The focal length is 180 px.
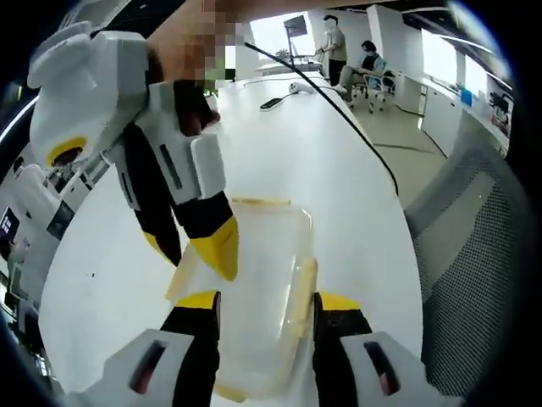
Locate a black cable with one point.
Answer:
(352,125)

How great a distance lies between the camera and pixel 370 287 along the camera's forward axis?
0.547ft

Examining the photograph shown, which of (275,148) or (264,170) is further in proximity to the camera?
(275,148)

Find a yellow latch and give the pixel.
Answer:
(303, 292)

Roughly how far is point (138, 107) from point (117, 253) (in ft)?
1.192

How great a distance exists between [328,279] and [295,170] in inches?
7.95

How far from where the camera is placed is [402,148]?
1.663m

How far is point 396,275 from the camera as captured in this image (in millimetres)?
165

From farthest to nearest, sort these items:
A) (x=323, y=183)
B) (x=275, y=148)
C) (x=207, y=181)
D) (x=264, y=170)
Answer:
(x=275, y=148)
(x=264, y=170)
(x=323, y=183)
(x=207, y=181)

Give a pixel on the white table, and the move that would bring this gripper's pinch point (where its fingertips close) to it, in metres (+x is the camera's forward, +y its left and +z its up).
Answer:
(339, 170), offset (0.178, -0.130, 0.122)

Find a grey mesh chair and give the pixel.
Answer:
(479, 254)

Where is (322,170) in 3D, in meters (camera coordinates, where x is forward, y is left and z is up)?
(0.310, -0.097, 0.072)

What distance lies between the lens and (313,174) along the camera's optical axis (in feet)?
1.001

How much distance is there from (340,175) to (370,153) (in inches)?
4.42

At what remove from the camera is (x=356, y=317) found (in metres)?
0.074

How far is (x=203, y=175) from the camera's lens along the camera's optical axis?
79mm

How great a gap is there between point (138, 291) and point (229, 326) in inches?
6.78

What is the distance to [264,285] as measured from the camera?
0.197 m

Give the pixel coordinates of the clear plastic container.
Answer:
[257, 281]

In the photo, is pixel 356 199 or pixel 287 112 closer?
pixel 356 199

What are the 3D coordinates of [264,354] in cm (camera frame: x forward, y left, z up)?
(14.3, 0.4, -15.2)

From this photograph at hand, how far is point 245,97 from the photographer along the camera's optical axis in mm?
804
